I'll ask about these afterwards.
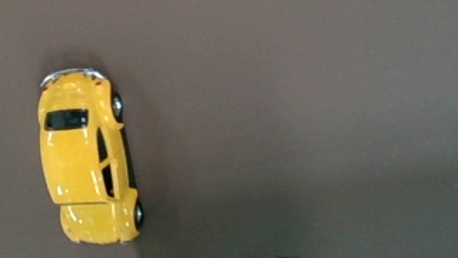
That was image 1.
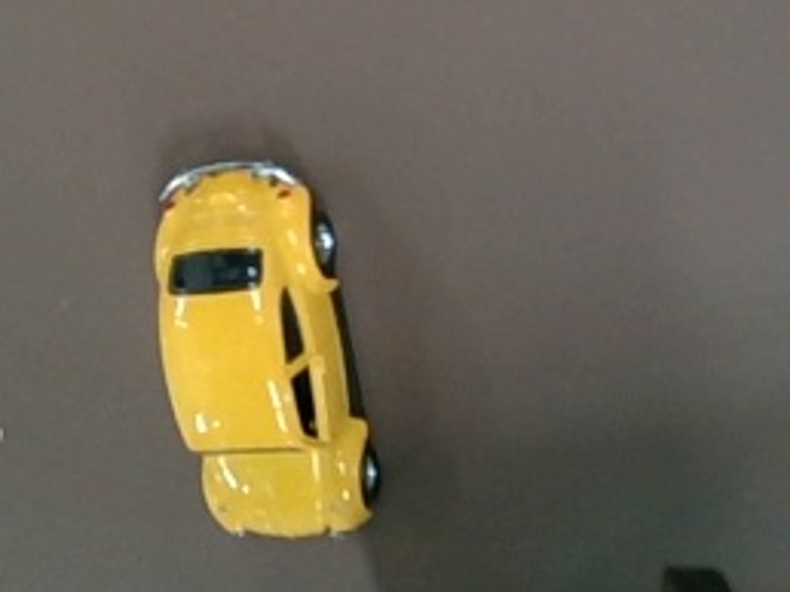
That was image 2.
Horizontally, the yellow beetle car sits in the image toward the left.
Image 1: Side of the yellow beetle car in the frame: left.
